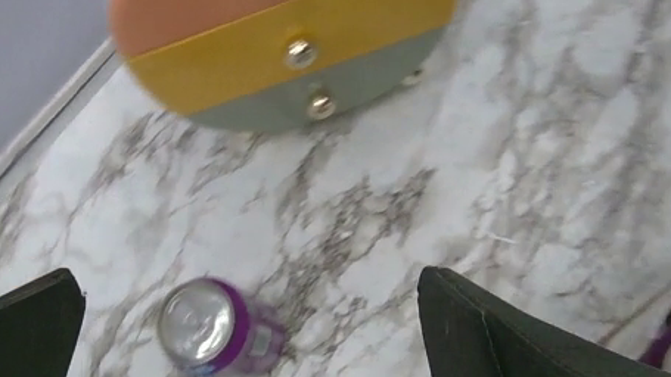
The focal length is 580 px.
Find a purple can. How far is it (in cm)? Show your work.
Pixel: (214, 329)
Edges: (221, 282), (221, 371)
Apparent span = 371 - 282 = 89 px
Physical span ≈ 5.7 cm
Distance from the camera = focal length * physical span / apparent span = 580 * 5.7 / 89 = 37.1 cm
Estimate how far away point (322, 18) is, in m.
0.375
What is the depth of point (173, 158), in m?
0.550
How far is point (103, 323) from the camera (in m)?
0.518
